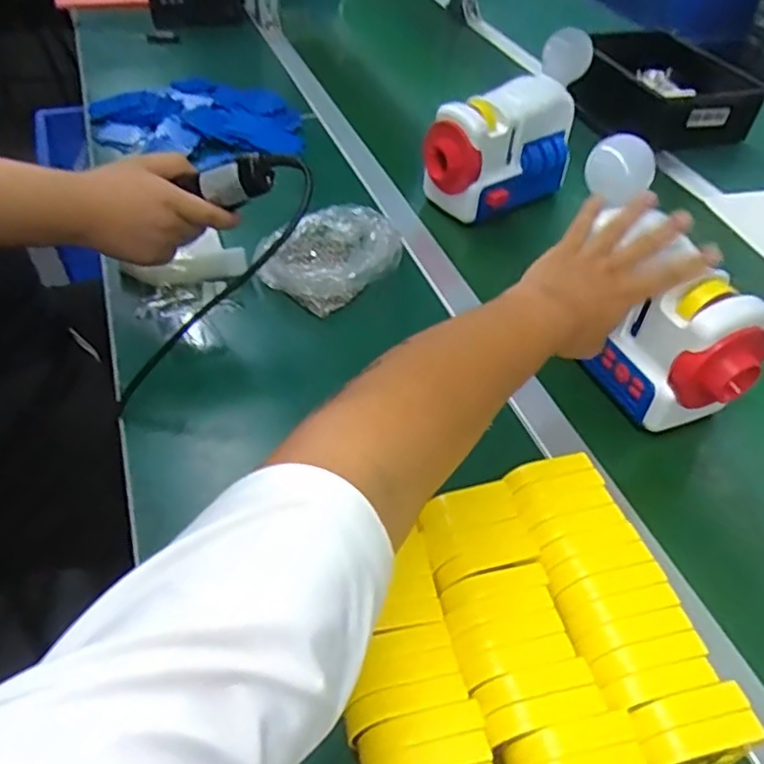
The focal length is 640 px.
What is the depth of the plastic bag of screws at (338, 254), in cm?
73.6
